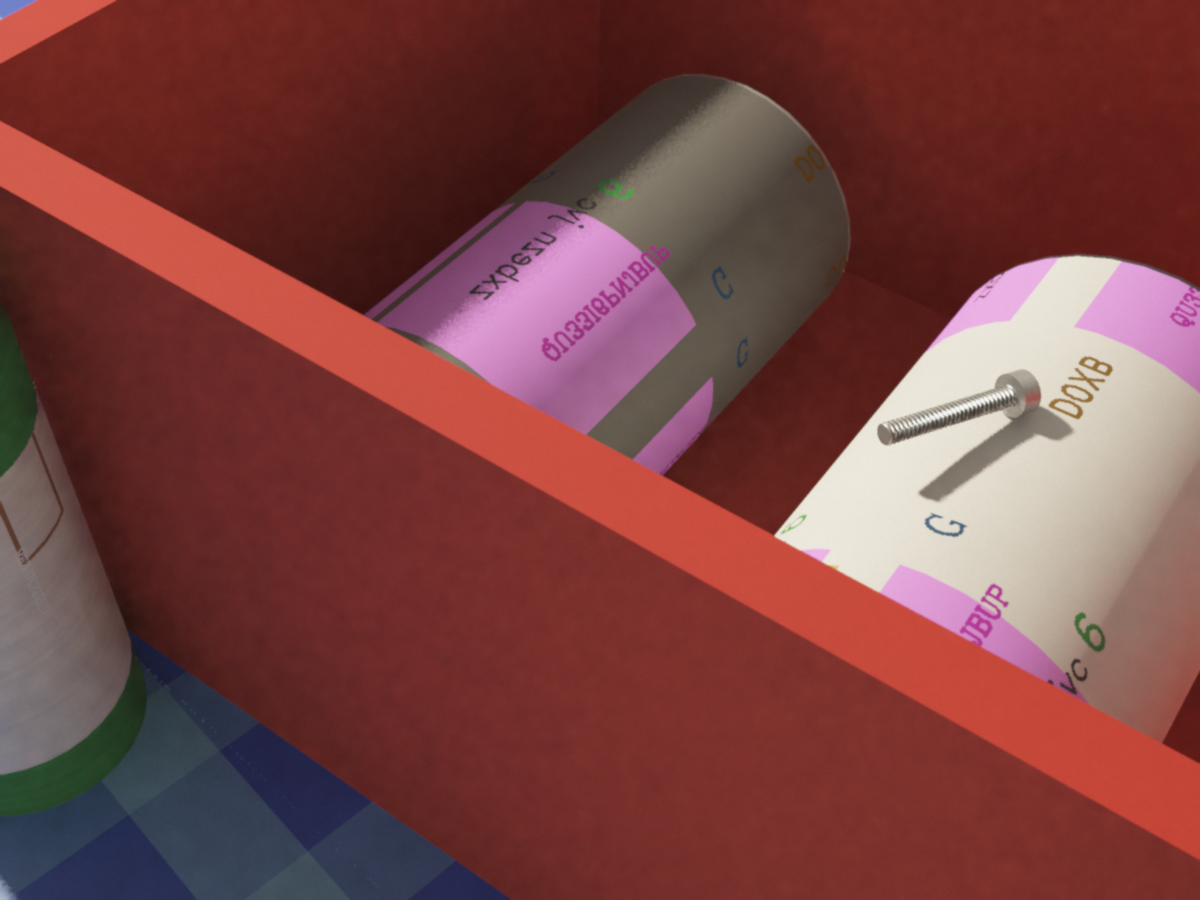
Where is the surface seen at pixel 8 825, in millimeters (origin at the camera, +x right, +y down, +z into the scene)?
(-112, 71, 274)

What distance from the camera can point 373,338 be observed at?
0.192 m

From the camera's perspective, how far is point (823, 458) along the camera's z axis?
1.107ft

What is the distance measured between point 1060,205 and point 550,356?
0.136 meters

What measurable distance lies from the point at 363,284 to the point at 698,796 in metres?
0.185

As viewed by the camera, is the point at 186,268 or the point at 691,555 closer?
the point at 691,555

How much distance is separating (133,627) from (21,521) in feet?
0.249

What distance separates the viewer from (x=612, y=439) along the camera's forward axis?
27.6 centimetres

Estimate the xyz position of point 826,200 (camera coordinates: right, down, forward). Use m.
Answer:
(0.050, -0.055, 0.322)

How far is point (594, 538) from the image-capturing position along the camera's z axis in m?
0.174

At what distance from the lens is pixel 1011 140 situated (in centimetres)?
32.9

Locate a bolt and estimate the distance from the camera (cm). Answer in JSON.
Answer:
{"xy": [1003, 398], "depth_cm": 24.0}

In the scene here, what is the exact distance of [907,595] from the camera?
0.219 metres

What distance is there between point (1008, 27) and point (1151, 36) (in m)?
0.031

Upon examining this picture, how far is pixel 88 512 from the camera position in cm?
27.5

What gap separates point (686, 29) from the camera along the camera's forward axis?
0.366m

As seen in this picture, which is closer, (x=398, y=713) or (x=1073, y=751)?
(x=1073, y=751)

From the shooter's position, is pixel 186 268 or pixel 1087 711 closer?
pixel 1087 711
